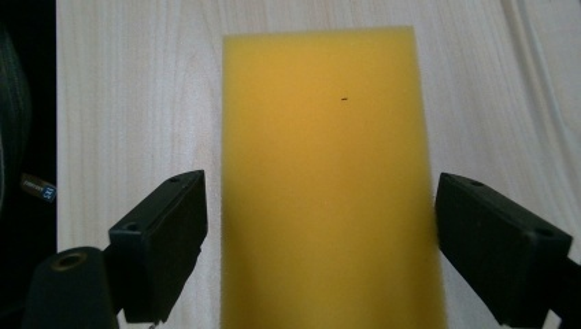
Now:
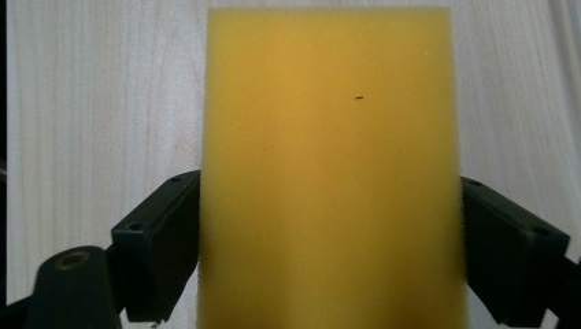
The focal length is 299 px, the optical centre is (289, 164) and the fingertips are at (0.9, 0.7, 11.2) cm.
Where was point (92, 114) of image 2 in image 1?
[126, 126]
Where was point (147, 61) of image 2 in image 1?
[171, 81]
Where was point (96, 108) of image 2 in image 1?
[129, 122]
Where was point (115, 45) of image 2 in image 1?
[144, 69]
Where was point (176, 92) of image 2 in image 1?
[195, 105]
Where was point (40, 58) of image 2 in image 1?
[83, 83]
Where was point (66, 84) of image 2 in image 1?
[104, 103]
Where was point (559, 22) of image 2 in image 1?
[515, 33]
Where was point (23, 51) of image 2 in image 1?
[71, 78]
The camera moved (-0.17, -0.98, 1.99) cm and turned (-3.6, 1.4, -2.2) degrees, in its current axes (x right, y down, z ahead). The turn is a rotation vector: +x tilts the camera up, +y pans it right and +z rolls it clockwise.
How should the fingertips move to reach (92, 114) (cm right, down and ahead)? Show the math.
In image 1: (126, 126)
Lens distortion: small
Corrected for the turn = (126, 126) rotated by (3.6, -1.4, 2.2) degrees = (117, 100)
Disparity in x = 117 - 92 = 25 px
Pixels from centre = 117 - 289 = -172 px
Depth = (focal length · move right - pixels from centre · move ahead) / disparity = (299 · (-0.17) - (-172) · 1.99) / 25 = (-50.83 - (-342.28)) / 25 = 291.45 / 25 = 11.7 cm
Right of the camera = (x - centre x) · depth / focal length = (92 - 289) · 11.7 / 299 = -7.7 cm
Down from the camera = (y - centre y) · depth / focal length = (114 - 164) · 11.7 / 299 = -2.0 cm
From the fingertips = (right, down, depth) - fingertips = (-7.7, -2.0, 11.7) - (0.9, 0.7, 11.2) = (-8.6, -2.7, 0.5) cm
Between the fingers? no
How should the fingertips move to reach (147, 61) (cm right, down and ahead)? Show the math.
In image 1: (171, 81)
Lens distortion: small
Corrected for the turn = (171, 81) rotated by (3.6, -1.4, 2.2) degrees = (164, 55)
Disparity in x = 164 - 147 = 17 px
Pixels from centre = 164 - 289 = -125 px
Depth = (focal length · move right - pixels from centre · move ahead) / disparity = (299 · (-0.17) - (-125) · 1.99) / 17 = (-50.83 - (-248.75)) / 17 = 197.92 / 17 = 11.6 cm
Right of the camera = (x - centre x) · depth / focal length = (147 - 289) · 11.6 / 299 = -5.5 cm
Down from the camera = (y - centre y) · depth / focal length = (61 - 164) · 11.6 / 299 = -4.0 cm
From the fingertips = (right, down, depth) - fingertips = (-5.5, -4.0, 11.6) - (0.9, 0.7, 11.2) = (-6.4, -4.7, 0.4) cm
Between the fingers? no
